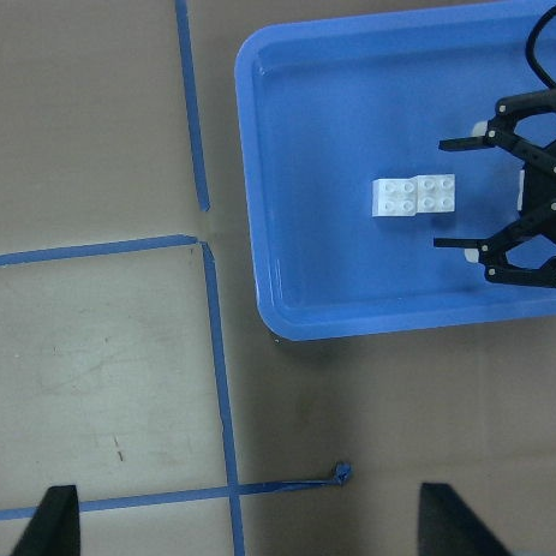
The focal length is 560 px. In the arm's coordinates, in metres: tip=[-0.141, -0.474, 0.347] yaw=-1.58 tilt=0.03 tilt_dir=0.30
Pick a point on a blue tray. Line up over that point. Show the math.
Blue tray: pixel (347, 101)
Going straight down, the gripper lands at: (226, 323)
Error right in the picture ≈ 0.109 m
Error up in the picture ≈ 0.199 m
Picture right, in the arm's axes = (cos(yaw), sin(yaw)) = (cos(-1.58), sin(-1.58)) = (-0.009, -1.000)
Picture up, in the arm's axes = (-sin(yaw), cos(yaw)) = (1.000, -0.009)
Move = error right × picture right + error up × picture up = 0.109 × (-0.009, -1.000) + 0.199 × (1.000, -0.009) = (0.198, -0.111) m
Goal = tip + move = (-0.141, -0.474) + (0.198, -0.111) = (0.057, -0.585) m
Length of the move = √(0.198² + (-0.111)²) = 0.227 m
Lined up already (within 0.02 m)? 0.227 ≥ 0.02, so no
